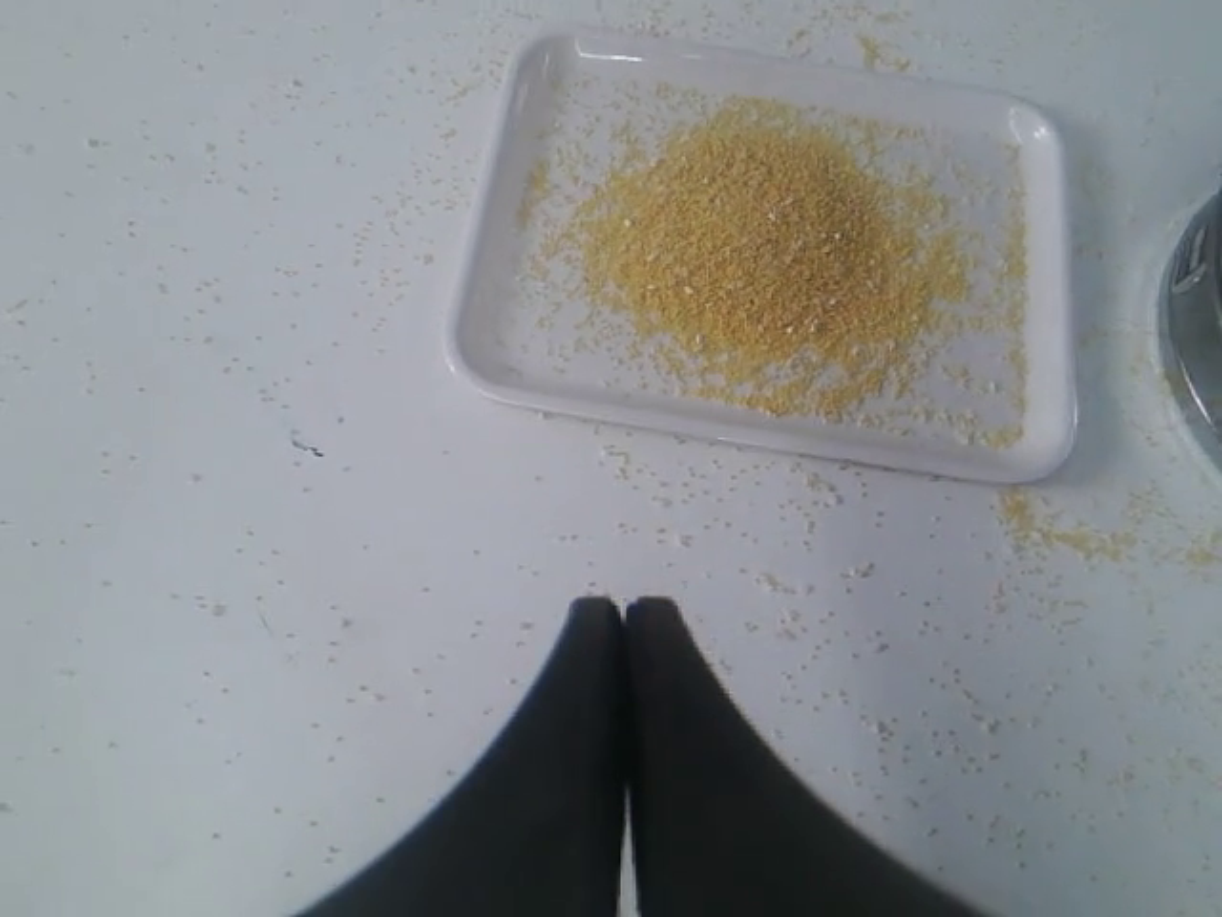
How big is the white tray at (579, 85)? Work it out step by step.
Physical span ≈ 26.1 cm
Opposite edges: (476, 205), (1068, 300)
Span in pixels = √((1068 − 476)² + (300 − 205)²) = 600 px
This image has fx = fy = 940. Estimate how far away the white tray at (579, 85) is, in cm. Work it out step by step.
Depth = focal length × physical span / span in pixels = 940 × 26.1 / 600 = 40.9 cm
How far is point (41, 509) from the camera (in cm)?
36.1
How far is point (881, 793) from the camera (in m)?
0.336
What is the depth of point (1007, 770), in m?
0.341
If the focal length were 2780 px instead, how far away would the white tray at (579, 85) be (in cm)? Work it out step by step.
Depth = focal length × physical span / span in pixels = 2780 × 26.1 / 600 = 120.9 cm
